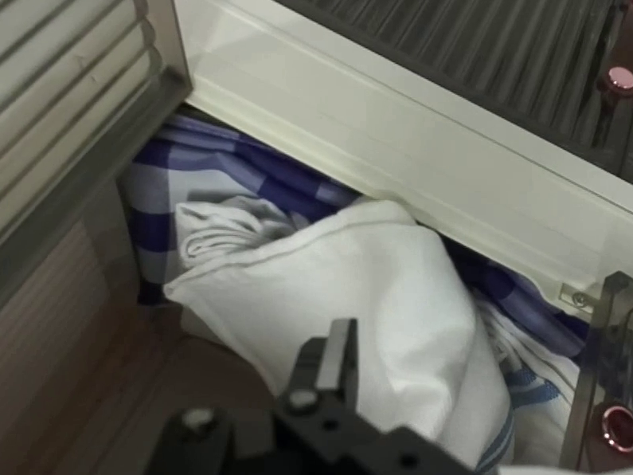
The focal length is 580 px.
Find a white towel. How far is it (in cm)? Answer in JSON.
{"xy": [363, 267], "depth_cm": 24.2}
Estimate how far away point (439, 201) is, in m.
0.246
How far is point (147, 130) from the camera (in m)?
0.231
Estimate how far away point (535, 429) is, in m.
0.316
